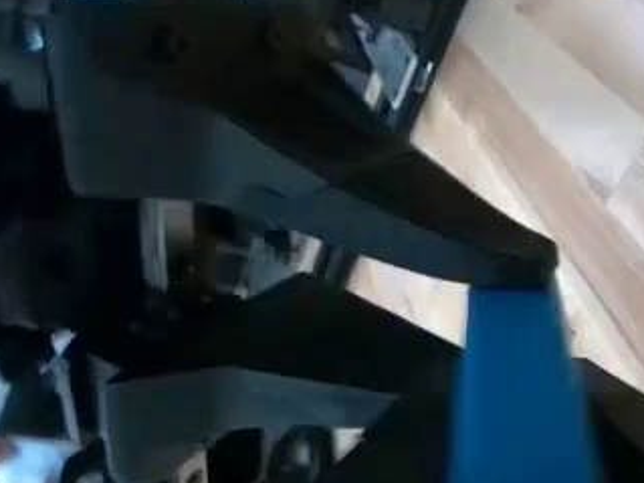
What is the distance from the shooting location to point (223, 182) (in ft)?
0.377

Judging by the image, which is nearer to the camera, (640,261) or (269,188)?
(269,188)

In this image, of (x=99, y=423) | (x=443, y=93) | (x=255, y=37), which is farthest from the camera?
(x=443, y=93)

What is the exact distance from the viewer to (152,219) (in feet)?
0.477

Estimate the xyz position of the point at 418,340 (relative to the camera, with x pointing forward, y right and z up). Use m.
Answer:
(0.136, 0.020, -0.021)

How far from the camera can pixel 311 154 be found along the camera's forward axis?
111 mm

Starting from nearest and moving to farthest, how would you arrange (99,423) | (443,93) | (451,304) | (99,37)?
1. (99,37)
2. (99,423)
3. (451,304)
4. (443,93)

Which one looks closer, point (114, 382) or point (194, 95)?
point (194, 95)

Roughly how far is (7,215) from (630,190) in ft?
0.827

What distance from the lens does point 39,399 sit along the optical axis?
0.528 ft

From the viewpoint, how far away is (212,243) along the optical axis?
0.158 metres

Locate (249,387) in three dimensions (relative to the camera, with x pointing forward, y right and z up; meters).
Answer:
(0.131, -0.014, -0.029)

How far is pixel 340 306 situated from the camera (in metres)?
0.154

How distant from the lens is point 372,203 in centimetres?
10.4

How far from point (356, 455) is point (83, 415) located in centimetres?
9.9

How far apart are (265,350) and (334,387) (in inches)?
0.79

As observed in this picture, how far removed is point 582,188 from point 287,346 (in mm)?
238

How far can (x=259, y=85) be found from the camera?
0.126 metres

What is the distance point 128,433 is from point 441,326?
1.080ft

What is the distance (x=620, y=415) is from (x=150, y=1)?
9.5 cm

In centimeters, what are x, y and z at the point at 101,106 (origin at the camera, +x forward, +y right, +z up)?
(11.1, -3.3, 2.1)

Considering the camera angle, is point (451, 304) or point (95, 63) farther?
point (451, 304)

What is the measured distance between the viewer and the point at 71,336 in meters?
0.150
